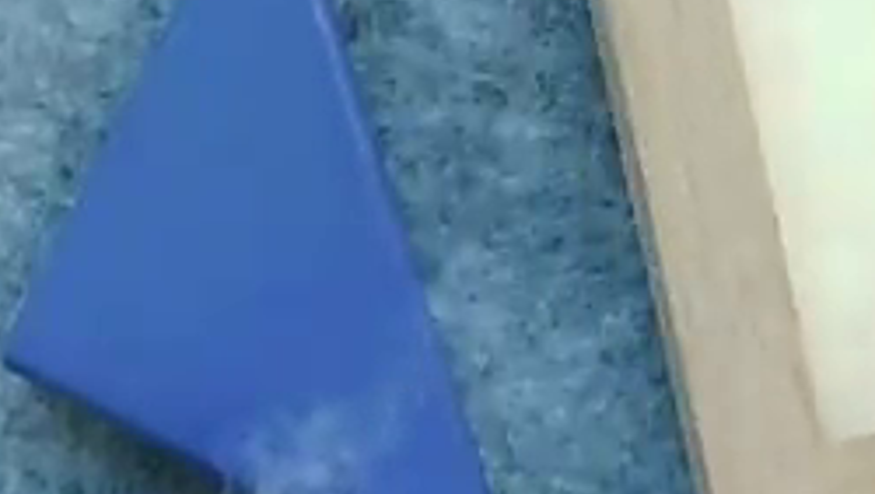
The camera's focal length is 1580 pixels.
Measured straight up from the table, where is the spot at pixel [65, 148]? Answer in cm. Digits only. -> 0.0
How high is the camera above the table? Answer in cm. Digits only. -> 12.9
